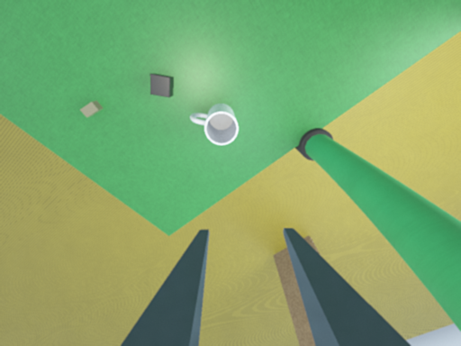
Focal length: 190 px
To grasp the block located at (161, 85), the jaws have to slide left.
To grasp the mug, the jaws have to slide left.
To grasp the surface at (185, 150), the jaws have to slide left.
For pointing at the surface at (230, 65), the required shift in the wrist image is up.
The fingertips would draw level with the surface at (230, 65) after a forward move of 41 cm.
